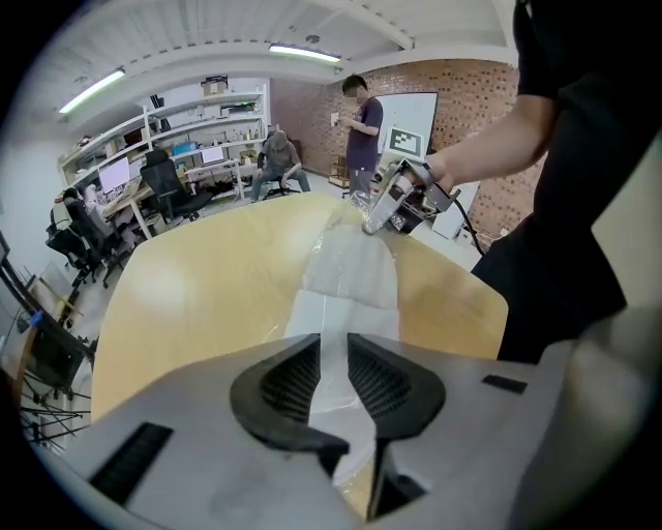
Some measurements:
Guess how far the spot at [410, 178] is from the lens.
21.6 cm.
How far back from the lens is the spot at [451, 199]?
21.9 cm.
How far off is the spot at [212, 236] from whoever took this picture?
28.6 cm.
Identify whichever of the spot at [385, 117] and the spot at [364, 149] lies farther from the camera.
The spot at [385, 117].
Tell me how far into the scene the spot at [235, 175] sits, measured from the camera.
257.5 cm.
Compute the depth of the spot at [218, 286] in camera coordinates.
18.9 cm.
